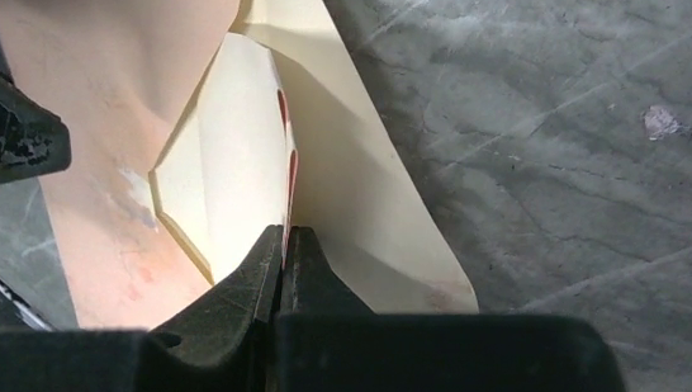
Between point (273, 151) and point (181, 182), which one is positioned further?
point (181, 182)

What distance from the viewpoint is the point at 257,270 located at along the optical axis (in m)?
0.11

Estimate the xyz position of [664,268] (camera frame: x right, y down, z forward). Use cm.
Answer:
(6.9, 1.6, 12.5)

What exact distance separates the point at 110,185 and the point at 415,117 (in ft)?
0.38

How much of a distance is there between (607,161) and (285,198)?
7.7 cm

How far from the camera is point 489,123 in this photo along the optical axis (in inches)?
4.95

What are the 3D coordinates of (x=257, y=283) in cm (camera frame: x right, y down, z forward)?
(-1.6, 1.6, 9.9)

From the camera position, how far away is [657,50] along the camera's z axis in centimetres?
10.6

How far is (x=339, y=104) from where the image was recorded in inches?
5.33

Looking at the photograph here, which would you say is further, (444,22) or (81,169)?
(81,169)

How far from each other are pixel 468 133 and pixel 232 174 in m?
0.07

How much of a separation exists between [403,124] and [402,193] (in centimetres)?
1.8

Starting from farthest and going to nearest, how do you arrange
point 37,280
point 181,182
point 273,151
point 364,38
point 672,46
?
point 37,280 > point 181,182 > point 273,151 > point 364,38 > point 672,46

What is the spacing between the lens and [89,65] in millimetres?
167

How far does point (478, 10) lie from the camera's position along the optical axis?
0.378ft

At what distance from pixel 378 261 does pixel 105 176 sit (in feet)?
0.34

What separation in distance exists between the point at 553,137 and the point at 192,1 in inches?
3.78

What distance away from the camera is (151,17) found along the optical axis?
0.489 ft

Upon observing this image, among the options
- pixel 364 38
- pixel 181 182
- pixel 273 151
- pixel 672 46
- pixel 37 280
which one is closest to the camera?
pixel 672 46

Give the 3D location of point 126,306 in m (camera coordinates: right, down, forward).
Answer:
(-0.088, 0.044, 0.216)

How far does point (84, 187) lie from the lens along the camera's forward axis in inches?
7.72

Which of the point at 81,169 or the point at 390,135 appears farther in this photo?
the point at 81,169

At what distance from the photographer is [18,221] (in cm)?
22.9
